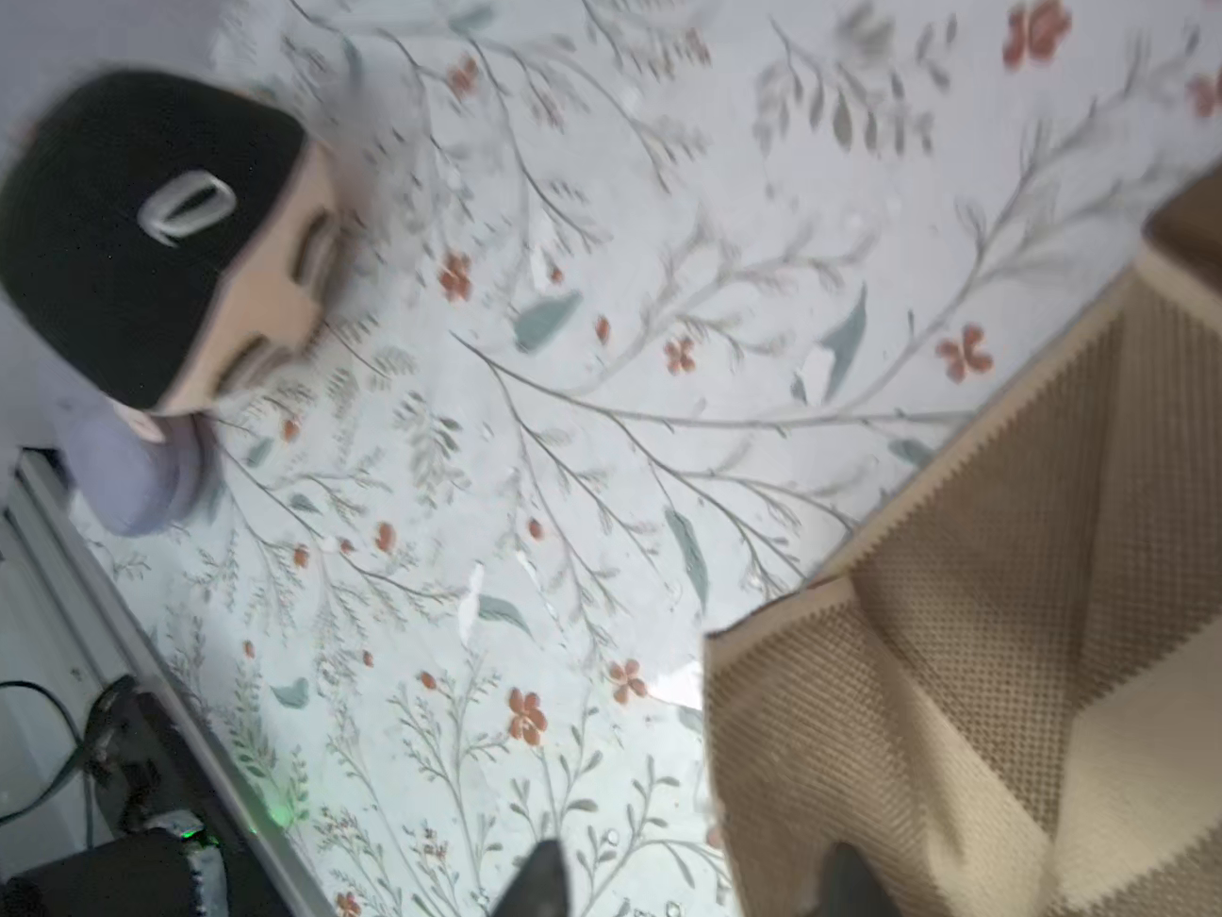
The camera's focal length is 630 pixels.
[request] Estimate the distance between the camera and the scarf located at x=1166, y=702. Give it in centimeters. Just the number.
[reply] 14.3
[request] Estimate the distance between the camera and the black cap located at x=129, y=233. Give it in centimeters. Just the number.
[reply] 21.1
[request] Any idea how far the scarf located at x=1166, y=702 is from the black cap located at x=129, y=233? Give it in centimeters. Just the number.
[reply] 32.9
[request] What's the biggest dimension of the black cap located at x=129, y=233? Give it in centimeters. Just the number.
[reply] 10.2
